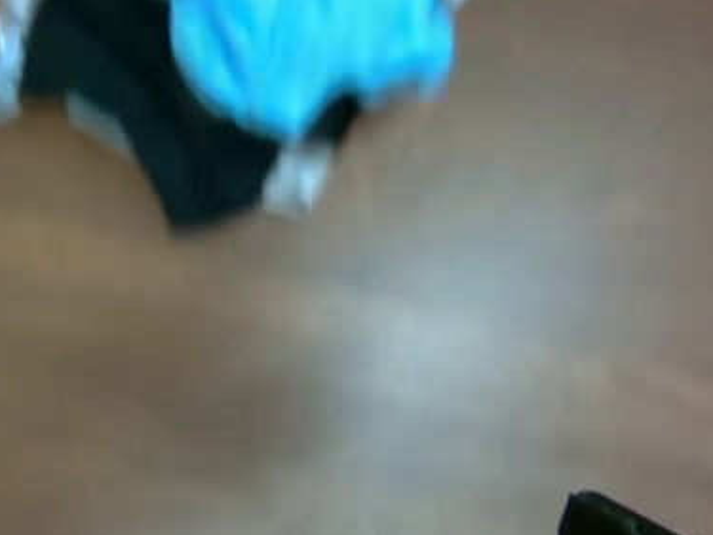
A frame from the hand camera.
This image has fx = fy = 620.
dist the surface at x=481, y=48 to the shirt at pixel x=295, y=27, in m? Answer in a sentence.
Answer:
A string stretched from the surface at x=481, y=48 to the shirt at pixel x=295, y=27 would measure 0.213 m.
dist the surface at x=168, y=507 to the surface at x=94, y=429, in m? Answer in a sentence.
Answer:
A string stretched from the surface at x=168, y=507 to the surface at x=94, y=429 would measure 0.080 m.
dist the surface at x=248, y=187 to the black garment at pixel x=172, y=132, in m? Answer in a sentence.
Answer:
A string stretched from the surface at x=248, y=187 to the black garment at pixel x=172, y=132 would measure 0.059 m.
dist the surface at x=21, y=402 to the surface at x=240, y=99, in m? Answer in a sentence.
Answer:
A string stretched from the surface at x=21, y=402 to the surface at x=240, y=99 would measure 0.285 m.
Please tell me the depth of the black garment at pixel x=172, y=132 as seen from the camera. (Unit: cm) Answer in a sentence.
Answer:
From where the picture was taken, the black garment at pixel x=172, y=132 is about 36.5 cm away.
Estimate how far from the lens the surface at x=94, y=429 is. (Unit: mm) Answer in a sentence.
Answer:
From the lens, the surface at x=94, y=429 is about 434 mm away.
